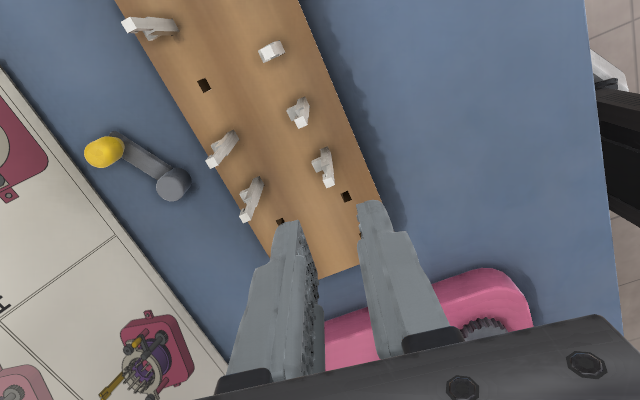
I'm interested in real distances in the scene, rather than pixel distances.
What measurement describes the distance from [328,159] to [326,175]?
11 millimetres

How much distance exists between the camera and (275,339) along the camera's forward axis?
90 mm

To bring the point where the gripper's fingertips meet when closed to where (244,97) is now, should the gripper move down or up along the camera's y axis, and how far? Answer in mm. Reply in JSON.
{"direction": "up", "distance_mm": 82}

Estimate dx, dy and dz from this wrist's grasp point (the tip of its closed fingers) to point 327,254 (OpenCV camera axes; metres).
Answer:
(-0.001, 0.025, 0.129)

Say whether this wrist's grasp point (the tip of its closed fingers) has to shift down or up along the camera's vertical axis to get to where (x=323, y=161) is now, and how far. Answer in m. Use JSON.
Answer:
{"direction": "up", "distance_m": 0.040}

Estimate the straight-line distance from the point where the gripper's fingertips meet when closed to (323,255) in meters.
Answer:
0.13

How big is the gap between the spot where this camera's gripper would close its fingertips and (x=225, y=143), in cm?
10.3

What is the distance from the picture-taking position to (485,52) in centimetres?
24.8

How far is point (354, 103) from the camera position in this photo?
26.0 cm

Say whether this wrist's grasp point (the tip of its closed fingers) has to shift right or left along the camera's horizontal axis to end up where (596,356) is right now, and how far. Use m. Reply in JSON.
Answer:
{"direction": "right", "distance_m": 0.034}

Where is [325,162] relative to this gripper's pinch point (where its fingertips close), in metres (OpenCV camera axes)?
(-0.003, -0.039, 0.067)

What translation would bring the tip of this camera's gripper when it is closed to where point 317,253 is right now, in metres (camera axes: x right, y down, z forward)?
(-0.009, 0.025, 0.129)

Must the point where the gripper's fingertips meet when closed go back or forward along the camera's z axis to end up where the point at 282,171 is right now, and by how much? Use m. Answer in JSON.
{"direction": "forward", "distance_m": 0.101}

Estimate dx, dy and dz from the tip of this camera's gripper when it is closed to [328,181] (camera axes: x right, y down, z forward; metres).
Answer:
(-0.002, -0.027, 0.045)

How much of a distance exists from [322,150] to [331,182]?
5.2 cm

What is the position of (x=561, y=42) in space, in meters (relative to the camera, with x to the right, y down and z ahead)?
(0.163, -0.106, 0.246)

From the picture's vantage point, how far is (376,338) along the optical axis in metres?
0.08

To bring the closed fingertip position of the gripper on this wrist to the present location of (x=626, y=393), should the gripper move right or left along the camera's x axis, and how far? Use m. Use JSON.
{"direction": "right", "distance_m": 0.033}

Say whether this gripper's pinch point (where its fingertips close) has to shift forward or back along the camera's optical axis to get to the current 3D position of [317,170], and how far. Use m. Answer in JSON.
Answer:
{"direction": "forward", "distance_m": 0.079}
